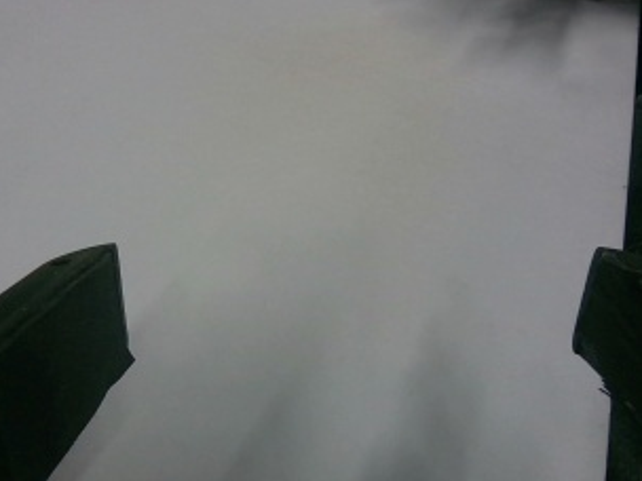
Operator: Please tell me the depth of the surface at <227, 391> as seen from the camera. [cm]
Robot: The surface at <227, 391> sits about 14.1 centimetres away.
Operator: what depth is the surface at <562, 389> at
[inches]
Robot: Roughly 6.0 inches from the viewpoint.
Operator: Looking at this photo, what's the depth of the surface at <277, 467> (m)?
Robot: That's 0.128 metres.
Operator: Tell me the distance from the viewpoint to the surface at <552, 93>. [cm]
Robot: I'd estimate 27.2 centimetres.
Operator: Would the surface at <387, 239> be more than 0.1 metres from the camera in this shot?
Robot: yes
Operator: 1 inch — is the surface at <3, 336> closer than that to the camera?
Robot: no
